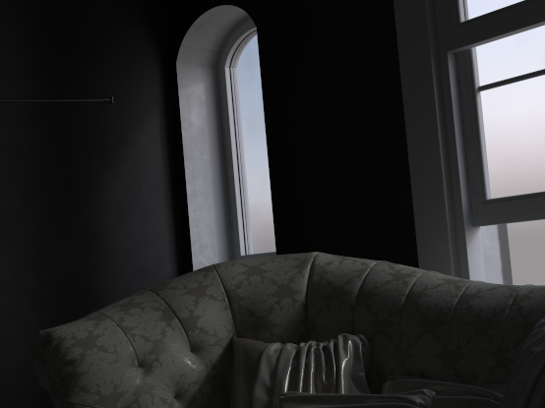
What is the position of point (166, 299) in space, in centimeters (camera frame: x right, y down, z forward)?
(-39, 36, 324)

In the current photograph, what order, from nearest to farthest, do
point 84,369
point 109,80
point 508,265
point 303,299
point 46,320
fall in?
point 84,369, point 303,299, point 508,265, point 46,320, point 109,80

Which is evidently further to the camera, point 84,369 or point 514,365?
point 84,369

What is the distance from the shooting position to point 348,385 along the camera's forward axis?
2.93 metres

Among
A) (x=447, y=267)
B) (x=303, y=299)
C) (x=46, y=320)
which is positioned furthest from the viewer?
(x=46, y=320)

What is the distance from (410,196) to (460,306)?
1073mm

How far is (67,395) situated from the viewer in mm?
2906

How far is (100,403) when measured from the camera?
2.91m

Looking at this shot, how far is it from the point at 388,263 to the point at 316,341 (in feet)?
1.32

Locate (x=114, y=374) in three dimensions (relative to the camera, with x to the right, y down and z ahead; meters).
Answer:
(-0.54, 0.58, 2.97)

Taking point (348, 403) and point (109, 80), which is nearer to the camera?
point (348, 403)

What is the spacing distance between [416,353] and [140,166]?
9.08 ft

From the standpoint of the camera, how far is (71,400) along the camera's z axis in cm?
289

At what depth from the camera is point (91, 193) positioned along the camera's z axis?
5.05 m

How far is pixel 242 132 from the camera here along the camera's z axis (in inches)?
214

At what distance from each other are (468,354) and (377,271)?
1.88 feet

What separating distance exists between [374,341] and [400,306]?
16cm

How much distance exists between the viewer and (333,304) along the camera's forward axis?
3.21m

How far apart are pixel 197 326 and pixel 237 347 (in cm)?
17

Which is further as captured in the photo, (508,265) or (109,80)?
(109,80)

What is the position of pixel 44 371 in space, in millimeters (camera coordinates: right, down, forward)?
(-796, 585, 3032)

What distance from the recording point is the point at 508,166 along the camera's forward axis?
3.45 metres

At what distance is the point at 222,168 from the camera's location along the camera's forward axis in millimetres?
5530
